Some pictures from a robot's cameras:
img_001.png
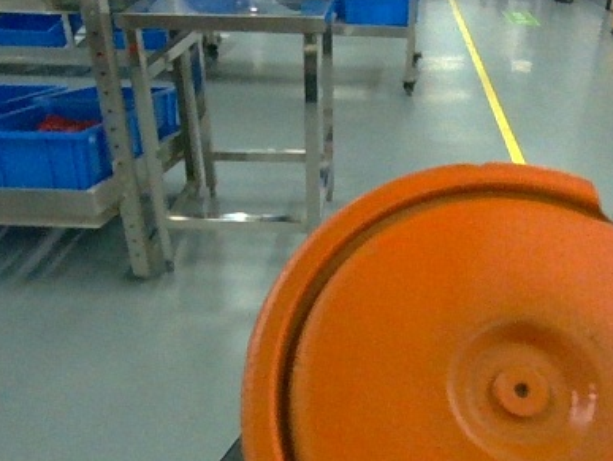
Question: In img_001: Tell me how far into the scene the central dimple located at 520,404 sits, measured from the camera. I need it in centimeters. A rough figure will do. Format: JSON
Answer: {"answer_cm": 7}

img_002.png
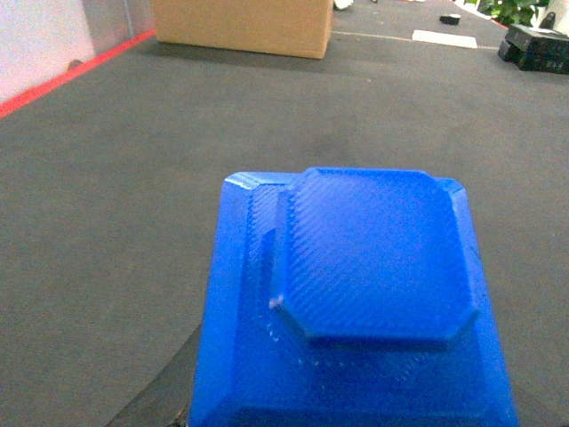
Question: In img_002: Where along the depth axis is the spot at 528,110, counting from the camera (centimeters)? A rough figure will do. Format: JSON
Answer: {"answer_cm": 78}

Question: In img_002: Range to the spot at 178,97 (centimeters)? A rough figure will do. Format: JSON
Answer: {"answer_cm": 70}

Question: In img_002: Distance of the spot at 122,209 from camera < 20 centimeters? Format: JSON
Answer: {"answer": false}

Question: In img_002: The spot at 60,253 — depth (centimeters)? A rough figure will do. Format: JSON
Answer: {"answer_cm": 36}

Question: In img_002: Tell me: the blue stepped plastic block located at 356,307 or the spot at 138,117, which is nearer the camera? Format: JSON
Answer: {"answer": "blue stepped plastic block located at 356,307"}

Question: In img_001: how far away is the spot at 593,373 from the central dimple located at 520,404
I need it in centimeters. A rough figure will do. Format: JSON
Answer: {"answer_cm": 1}

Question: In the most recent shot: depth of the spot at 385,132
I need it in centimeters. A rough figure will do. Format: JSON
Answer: {"answer_cm": 64}

